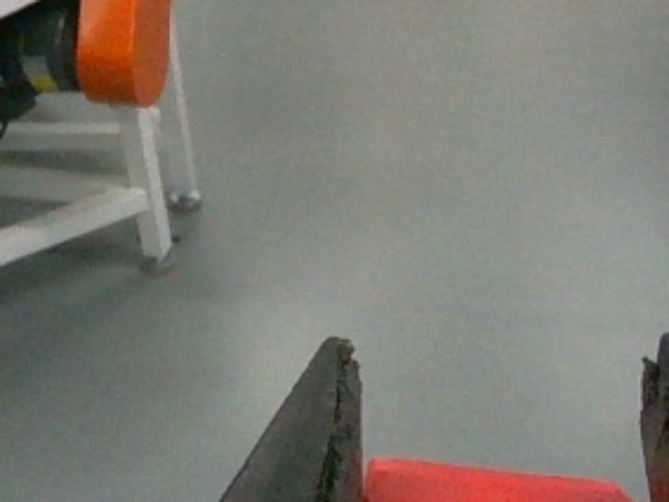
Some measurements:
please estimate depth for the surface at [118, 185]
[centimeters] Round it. roughly 175 cm
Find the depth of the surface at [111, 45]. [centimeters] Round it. roughly 135 cm
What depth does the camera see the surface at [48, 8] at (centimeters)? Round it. roughly 137 cm
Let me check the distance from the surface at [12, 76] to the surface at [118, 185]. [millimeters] roughly 368 mm
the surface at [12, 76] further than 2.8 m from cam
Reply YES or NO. NO
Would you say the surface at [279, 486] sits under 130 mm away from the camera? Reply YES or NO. YES
